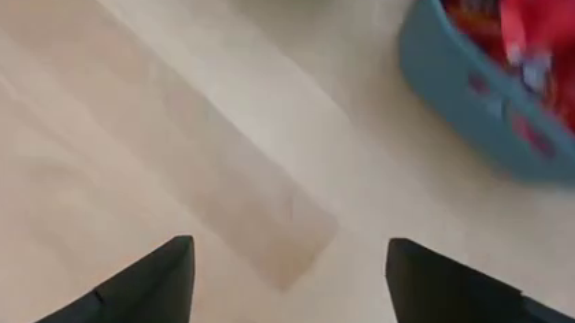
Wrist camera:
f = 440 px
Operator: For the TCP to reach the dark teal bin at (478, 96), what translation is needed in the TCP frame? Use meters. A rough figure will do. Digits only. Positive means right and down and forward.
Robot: (0.08, -0.02, 0.09)
